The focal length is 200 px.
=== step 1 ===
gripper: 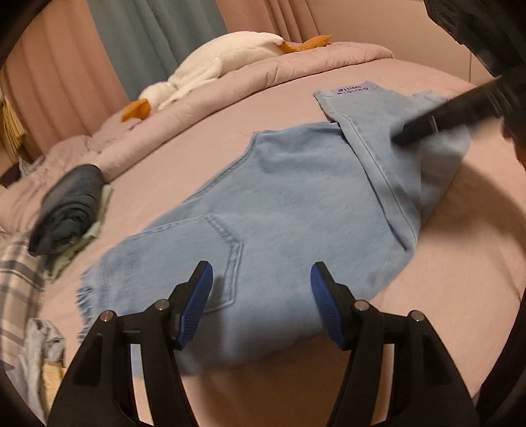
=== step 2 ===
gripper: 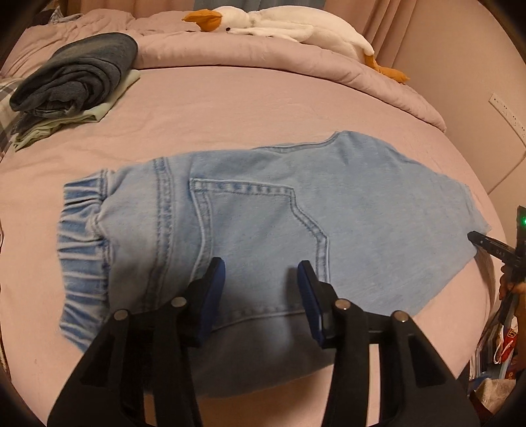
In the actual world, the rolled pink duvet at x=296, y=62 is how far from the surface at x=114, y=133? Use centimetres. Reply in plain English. Roughly 42.4 cm in a straight line.
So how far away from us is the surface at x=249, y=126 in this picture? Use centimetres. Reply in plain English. The depth is 22.6 cm.
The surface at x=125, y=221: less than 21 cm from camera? Yes
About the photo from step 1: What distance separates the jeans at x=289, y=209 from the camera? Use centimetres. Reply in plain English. Close to 17.4 cm.
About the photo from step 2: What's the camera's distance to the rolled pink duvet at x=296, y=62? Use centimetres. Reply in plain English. 38.1 cm from the camera.
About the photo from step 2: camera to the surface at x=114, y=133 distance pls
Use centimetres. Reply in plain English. 17.7 cm.
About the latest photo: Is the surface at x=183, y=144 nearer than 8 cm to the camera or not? No
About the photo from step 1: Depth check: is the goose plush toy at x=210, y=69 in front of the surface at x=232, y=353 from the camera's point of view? No
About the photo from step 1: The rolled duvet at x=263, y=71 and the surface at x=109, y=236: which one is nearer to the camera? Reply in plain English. Going with the surface at x=109, y=236.
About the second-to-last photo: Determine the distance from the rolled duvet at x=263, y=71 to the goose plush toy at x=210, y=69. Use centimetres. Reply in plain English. Roughly 20.2 cm in a straight line.
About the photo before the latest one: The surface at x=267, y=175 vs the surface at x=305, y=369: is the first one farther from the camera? Yes
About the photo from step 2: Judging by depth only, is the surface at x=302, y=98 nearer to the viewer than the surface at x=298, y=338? No
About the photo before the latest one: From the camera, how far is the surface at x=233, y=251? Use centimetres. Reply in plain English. 15.5 cm from the camera.
